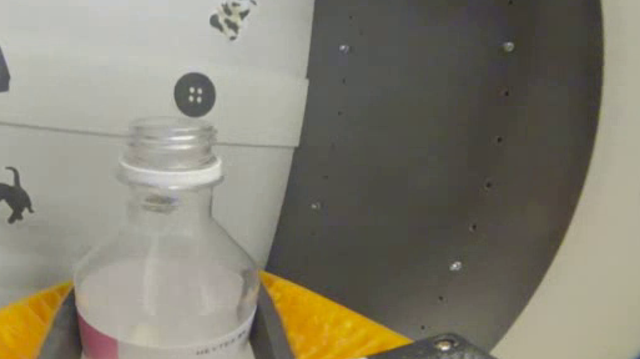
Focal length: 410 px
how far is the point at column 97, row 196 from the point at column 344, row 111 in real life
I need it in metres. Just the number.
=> 0.239
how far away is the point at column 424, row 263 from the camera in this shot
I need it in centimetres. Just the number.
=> 30.3
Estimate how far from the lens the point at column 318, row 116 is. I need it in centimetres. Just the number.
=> 39.7
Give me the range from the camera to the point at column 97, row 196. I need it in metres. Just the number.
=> 0.304
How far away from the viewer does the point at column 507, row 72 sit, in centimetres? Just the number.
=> 24.5
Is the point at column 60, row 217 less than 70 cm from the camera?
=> Yes
